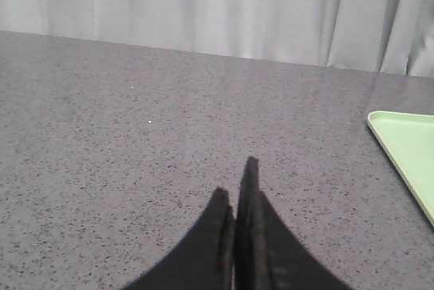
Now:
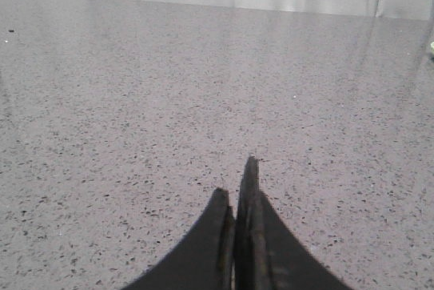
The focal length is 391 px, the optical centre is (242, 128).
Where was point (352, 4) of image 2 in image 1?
[306, 53]
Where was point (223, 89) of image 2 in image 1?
[175, 174]
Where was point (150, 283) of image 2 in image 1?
on the gripper
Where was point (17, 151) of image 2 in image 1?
out of view
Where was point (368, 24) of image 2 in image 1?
[318, 76]
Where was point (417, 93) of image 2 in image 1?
[348, 176]
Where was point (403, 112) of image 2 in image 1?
[332, 203]
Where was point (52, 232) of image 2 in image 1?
out of view
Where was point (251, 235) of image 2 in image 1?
on the gripper
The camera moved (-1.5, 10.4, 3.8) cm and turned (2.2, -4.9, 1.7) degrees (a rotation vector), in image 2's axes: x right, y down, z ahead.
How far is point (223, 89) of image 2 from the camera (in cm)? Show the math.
Same point in image 1: (175, 174)
Lens distortion: small
Without the rotation = (175, 174) rotated by (-2.2, 4.9, -1.7) degrees = (210, 190)
Disparity in y = 190 - 89 = 101 px
Pixels from centre = 190 - 128 = 62 px
Depth = (focal length · move down - pixels from centre · move ahead) / disparity = (391 · 10.4 - 62 · 3.8) / 101 = (4066.4 - 235.6) / 101 = 3830.8 / 101 = 37.9 cm
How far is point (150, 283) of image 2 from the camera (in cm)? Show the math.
Same point in image 1: it moves with the camera, so can't triangulate
Depth ≈ 6.8 cm
